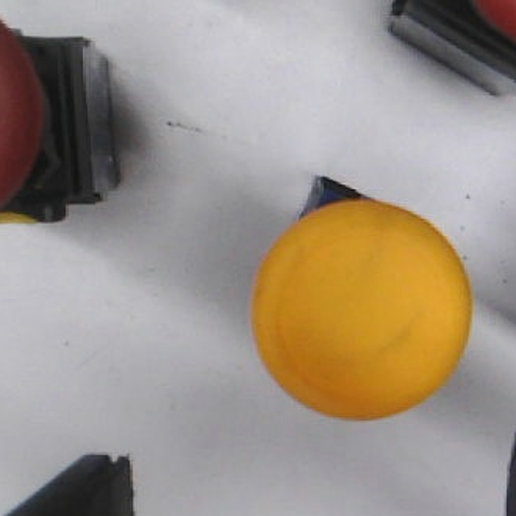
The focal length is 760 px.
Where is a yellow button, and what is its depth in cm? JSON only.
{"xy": [363, 302], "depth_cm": 12.8}
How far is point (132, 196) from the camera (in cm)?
19.7
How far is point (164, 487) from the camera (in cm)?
21.2
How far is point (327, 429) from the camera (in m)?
0.211
